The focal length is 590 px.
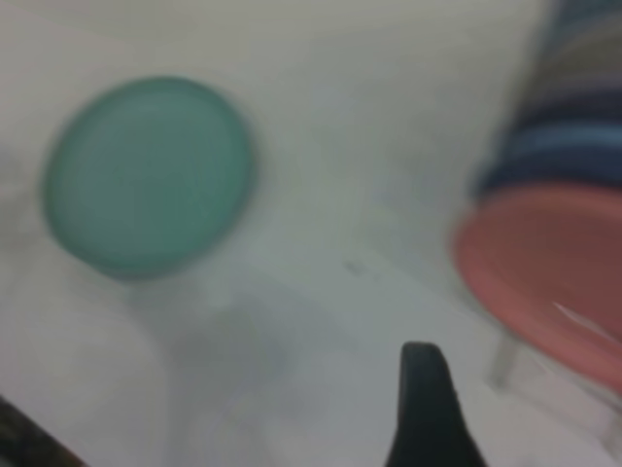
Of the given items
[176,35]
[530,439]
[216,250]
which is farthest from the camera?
[176,35]

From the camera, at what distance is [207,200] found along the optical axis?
53.9 cm

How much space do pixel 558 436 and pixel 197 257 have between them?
1.037 ft

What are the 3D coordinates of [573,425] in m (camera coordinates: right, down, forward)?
(0.187, 0.131, 0.417)

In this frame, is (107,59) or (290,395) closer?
(290,395)

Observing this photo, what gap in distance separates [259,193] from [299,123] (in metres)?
0.08

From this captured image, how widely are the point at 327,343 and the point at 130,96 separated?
322 millimetres

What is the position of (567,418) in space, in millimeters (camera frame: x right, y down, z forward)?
(184, 127, 419)

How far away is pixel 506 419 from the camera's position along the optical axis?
426mm

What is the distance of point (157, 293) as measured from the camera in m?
0.52

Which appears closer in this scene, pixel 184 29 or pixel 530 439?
pixel 530 439

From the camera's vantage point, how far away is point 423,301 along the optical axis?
47.1cm

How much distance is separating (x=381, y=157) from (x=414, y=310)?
0.475ft

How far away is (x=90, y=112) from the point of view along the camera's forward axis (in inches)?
23.38

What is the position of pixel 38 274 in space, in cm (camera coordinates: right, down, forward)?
(-24.5, 3.3, 54.6)

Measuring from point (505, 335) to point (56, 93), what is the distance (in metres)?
0.50

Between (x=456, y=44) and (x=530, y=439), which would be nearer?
(x=530, y=439)

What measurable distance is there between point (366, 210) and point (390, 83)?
0.13 metres

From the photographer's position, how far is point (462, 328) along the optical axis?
0.46 m

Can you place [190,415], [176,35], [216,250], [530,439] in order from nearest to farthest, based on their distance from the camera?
1. [530,439]
2. [190,415]
3. [216,250]
4. [176,35]

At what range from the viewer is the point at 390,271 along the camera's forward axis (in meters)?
0.49

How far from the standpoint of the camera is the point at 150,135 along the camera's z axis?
1.898 feet

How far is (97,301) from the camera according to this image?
1.721 feet
